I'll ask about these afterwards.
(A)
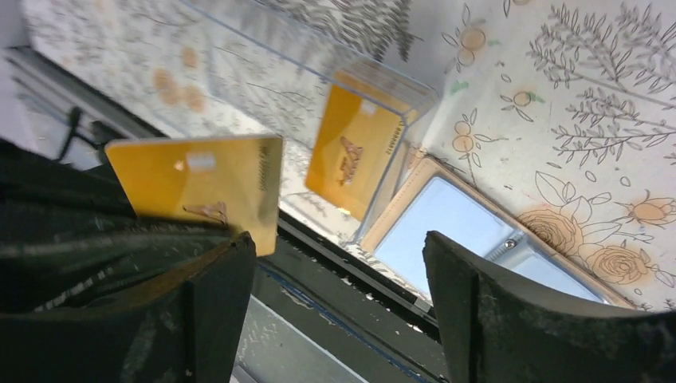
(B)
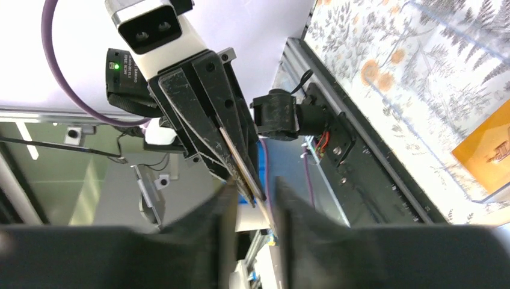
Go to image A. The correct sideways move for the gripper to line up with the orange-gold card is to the left.
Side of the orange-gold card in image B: right.
